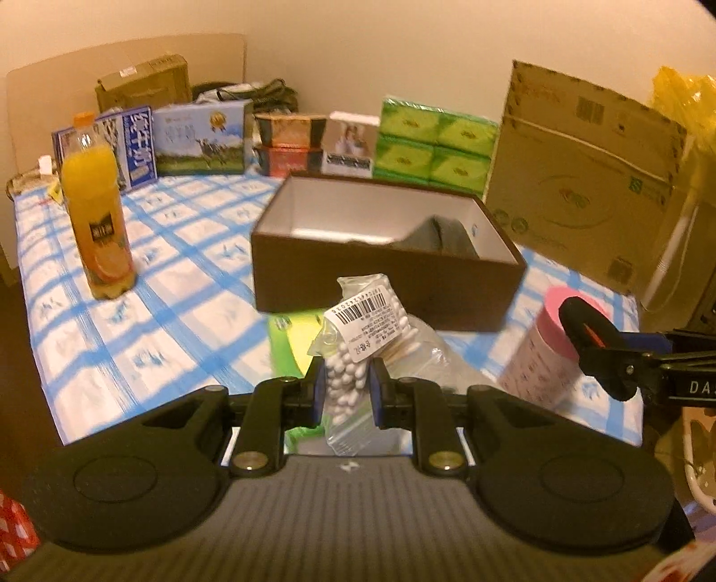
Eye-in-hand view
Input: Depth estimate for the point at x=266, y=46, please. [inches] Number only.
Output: 57.5
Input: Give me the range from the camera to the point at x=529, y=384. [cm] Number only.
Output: 30.9
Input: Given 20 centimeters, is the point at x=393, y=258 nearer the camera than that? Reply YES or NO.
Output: NO.
